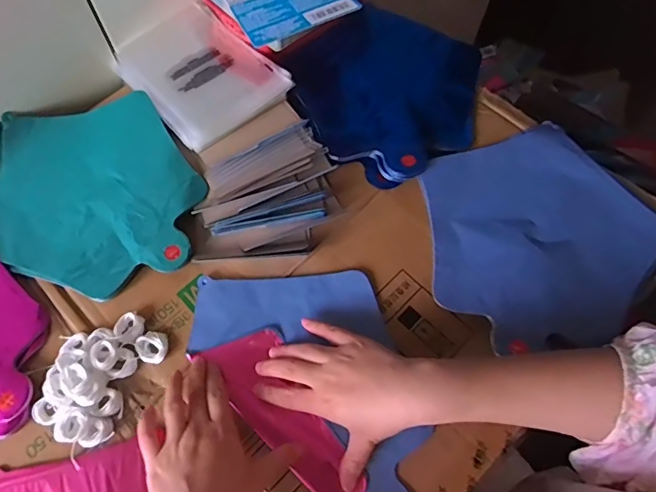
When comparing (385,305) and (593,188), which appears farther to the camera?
(593,188)

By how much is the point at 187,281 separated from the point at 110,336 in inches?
3.52

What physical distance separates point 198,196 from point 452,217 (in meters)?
0.267

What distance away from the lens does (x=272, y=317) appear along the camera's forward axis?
1.548ft

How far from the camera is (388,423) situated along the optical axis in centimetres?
39.2

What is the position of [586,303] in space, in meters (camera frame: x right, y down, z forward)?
(0.243, 0.054, 0.481)

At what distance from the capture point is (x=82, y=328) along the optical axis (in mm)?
467

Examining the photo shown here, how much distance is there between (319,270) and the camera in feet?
1.646

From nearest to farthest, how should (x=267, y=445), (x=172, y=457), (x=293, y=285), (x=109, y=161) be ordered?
(x=172, y=457), (x=267, y=445), (x=293, y=285), (x=109, y=161)

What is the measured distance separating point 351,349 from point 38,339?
12.04 inches

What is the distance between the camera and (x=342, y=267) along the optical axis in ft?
1.660

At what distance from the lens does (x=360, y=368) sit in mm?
406

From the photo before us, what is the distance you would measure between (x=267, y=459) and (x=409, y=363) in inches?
5.81

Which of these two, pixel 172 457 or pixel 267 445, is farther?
pixel 267 445

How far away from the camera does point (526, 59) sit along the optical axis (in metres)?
1.674

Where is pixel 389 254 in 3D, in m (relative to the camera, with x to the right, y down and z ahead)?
(0.062, 0.009, 0.510)

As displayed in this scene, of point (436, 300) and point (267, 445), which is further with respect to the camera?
point (436, 300)

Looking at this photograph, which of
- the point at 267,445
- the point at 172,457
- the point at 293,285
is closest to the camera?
the point at 172,457

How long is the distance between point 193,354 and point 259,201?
168mm

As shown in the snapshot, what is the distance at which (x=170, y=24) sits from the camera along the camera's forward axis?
24.57 inches

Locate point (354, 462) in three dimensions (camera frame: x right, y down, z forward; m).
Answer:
(0.022, 0.182, 0.416)

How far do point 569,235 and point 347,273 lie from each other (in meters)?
0.233

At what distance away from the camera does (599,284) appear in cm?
49.5
